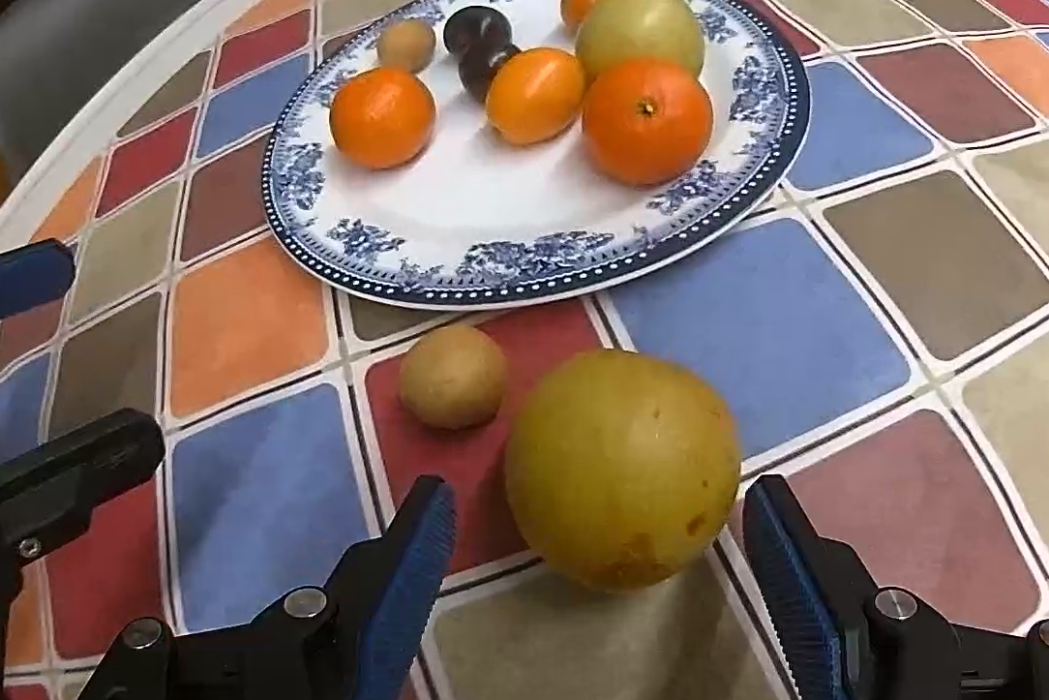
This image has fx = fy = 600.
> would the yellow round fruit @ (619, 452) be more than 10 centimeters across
nope
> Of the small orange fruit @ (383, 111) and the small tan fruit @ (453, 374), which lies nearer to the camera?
Should be the small tan fruit.
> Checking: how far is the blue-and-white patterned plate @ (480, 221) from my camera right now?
It's 18.8 centimeters away.
